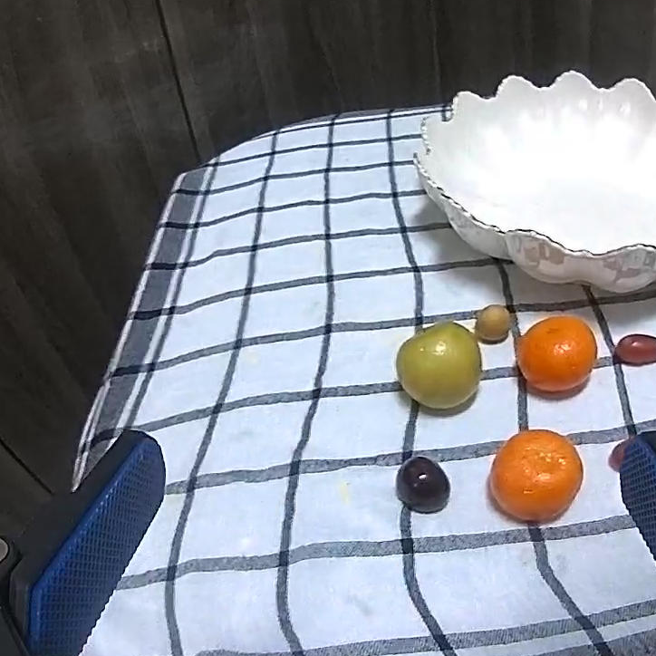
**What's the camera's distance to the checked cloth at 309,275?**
41.3 cm

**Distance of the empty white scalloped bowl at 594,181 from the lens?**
47.1 cm

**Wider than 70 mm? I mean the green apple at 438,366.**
no

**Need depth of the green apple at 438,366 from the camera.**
29.0 cm

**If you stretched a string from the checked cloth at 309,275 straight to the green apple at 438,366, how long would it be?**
15.7 cm

